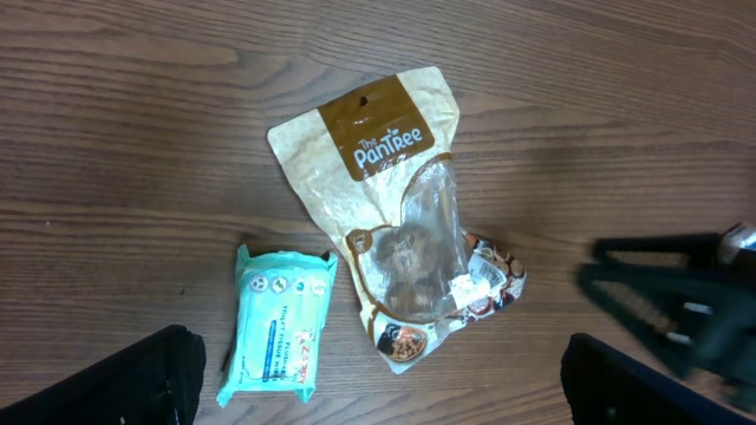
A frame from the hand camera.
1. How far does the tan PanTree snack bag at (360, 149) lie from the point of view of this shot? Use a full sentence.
The camera is separated from the tan PanTree snack bag at (360, 149) by 28.5 cm.
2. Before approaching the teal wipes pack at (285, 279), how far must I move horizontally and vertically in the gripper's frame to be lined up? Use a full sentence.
Aligning the claw with the teal wipes pack at (285, 279) in gripper coordinates takes 7.2 cm left and 10.2 cm down.
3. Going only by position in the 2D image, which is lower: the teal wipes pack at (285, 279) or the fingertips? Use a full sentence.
In the 2D image, the fingertips appear lower than the teal wipes pack at (285, 279).
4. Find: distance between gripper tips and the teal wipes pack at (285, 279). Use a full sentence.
From the fingertips, the distance to the teal wipes pack at (285, 279) comes to 21.1 cm.
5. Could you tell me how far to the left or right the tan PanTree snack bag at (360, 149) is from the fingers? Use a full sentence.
In the left-right direction, the tan PanTree snack bag at (360, 149) is displaced from the claw by 1.4 cm left.
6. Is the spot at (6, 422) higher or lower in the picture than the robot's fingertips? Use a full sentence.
In the picture, the spot at (6, 422) appears lower than the robot's fingertips.
